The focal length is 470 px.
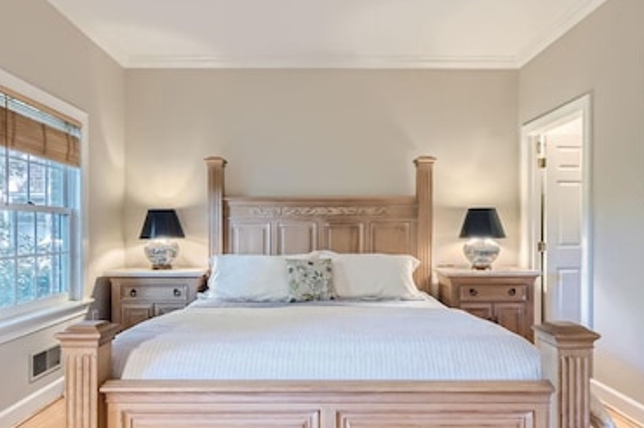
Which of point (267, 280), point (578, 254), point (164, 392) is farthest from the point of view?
point (578, 254)

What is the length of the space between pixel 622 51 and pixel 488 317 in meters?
2.07

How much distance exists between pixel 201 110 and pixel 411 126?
6.31 feet

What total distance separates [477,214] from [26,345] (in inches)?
136

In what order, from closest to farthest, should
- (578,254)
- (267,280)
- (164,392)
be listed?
1. (164,392)
2. (267,280)
3. (578,254)

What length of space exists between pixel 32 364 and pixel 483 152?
3.89 metres

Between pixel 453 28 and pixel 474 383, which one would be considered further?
pixel 453 28

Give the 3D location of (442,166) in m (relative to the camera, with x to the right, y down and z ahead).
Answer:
(1.10, -0.43, 4.30)

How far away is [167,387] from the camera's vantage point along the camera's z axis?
178 centimetres

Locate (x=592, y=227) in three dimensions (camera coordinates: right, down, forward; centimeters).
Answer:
(184, 10, 320)

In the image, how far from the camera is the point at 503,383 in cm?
180

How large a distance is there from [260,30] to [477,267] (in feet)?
8.69

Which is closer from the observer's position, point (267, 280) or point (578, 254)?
point (267, 280)

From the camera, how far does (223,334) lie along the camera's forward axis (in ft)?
6.49

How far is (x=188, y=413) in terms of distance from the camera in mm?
1786

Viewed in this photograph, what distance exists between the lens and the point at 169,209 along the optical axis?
4150mm

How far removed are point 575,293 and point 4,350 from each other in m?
4.20

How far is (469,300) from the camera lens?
3745 mm

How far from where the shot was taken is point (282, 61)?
4228mm

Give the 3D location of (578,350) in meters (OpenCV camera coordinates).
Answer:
(0.97, 0.52, 1.76)

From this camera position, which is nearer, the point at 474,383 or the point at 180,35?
the point at 474,383

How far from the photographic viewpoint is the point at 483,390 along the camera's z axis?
1.79 meters

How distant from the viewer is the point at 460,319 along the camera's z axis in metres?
2.38
